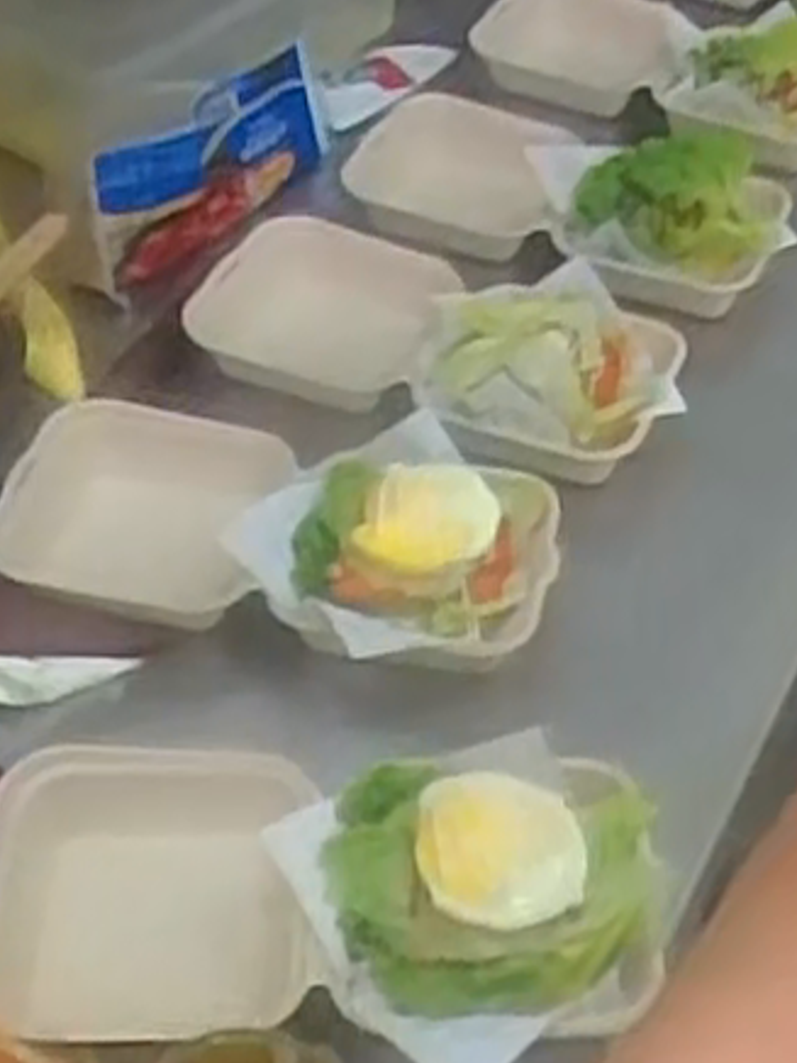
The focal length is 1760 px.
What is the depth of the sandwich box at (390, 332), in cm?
111.2
